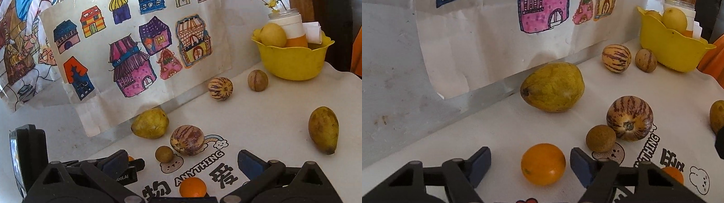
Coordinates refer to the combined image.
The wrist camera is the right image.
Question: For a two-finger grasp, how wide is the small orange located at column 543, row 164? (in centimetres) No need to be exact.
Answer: roughly 4 centimetres

